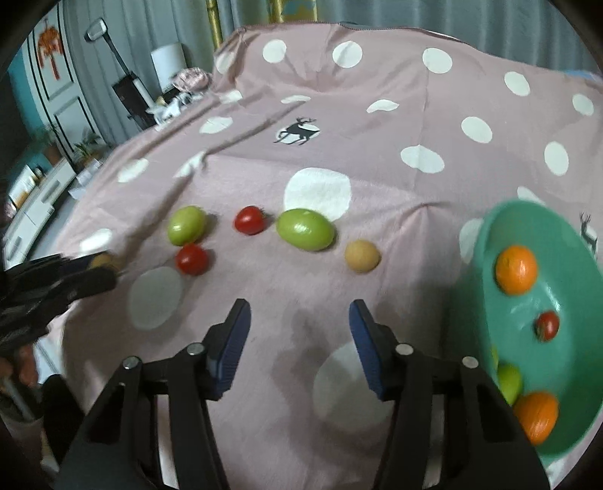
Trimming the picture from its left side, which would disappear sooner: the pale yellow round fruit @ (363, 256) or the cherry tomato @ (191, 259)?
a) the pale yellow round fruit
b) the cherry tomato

b)

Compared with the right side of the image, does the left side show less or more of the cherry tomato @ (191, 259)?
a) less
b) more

b)

